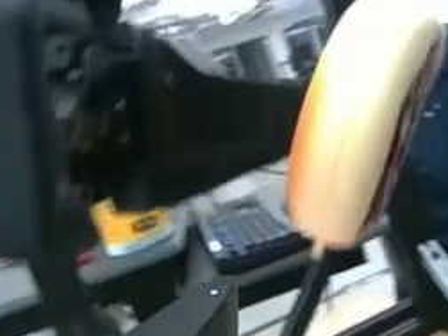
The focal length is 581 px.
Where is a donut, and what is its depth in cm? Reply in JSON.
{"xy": [359, 118], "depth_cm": 15.5}
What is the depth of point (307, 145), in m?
0.166
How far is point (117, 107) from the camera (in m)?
0.181
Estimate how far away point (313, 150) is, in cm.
16.5
